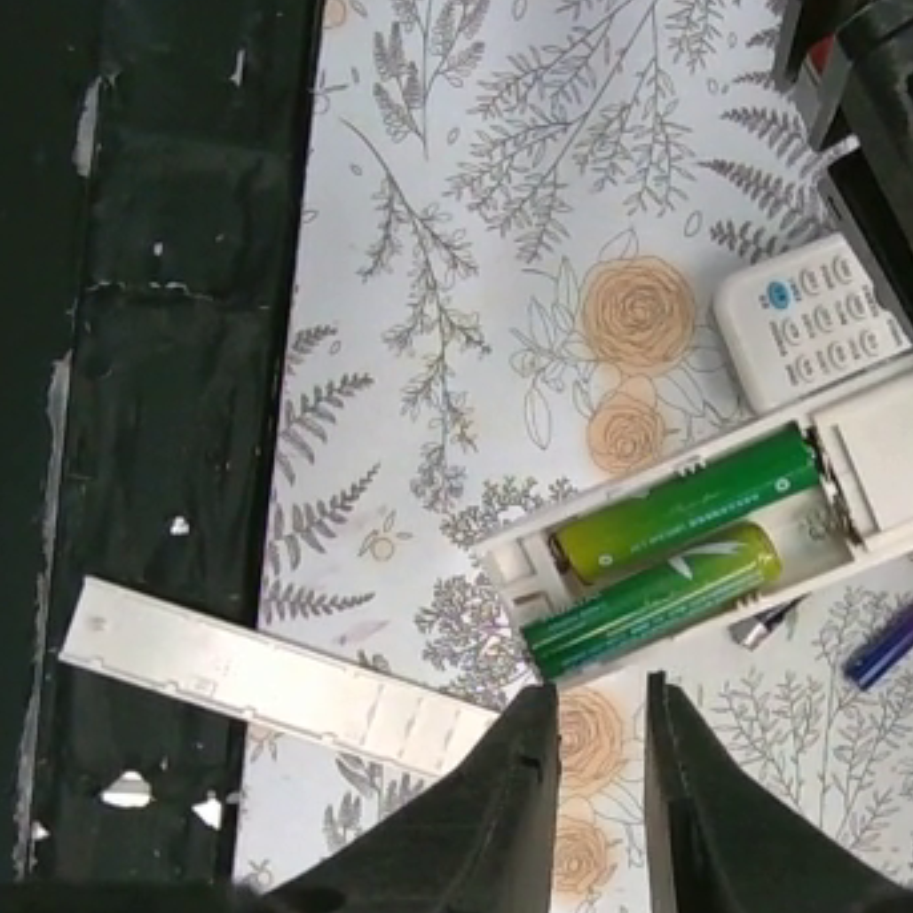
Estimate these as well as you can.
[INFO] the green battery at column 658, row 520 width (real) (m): 0.010
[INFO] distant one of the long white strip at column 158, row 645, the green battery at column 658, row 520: long white strip
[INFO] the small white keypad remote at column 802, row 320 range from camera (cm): 33.7
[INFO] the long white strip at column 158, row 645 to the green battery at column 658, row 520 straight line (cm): 23.8
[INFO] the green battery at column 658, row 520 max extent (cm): 4.3
